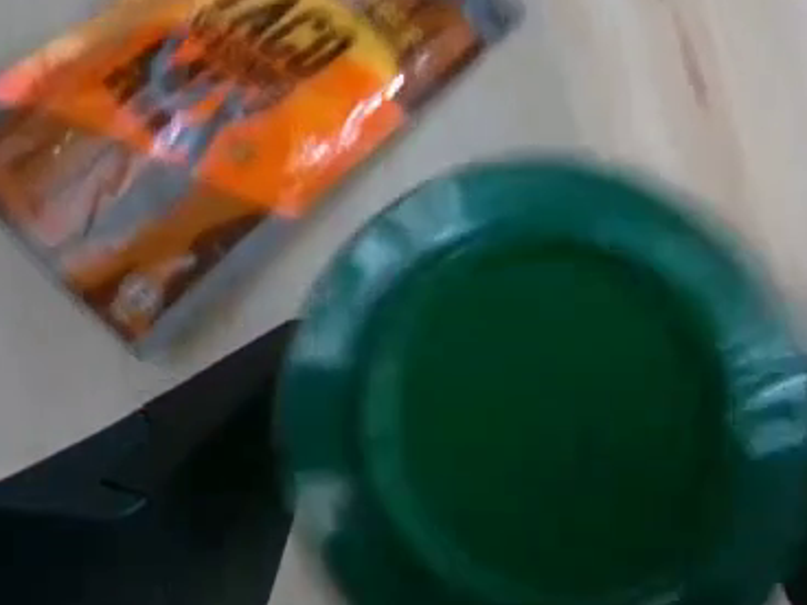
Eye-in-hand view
fingertip approach offset of the packet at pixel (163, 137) ... 59 mm
lateral move to align with the packet ... 74 mm left
